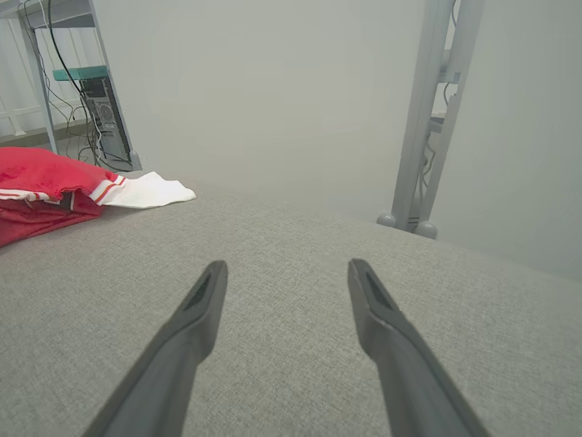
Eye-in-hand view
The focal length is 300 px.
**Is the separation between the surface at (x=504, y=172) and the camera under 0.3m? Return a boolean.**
False

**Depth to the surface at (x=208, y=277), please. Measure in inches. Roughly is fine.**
About 4in.

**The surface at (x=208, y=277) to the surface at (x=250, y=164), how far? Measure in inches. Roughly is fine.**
That's roughly 27in.

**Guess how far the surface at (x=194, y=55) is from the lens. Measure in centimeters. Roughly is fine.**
I'd say 71cm.

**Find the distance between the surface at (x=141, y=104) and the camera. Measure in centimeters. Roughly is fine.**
Maybe 90cm.

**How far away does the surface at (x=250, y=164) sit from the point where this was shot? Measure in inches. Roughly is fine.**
It's roughly 30in from the lens.

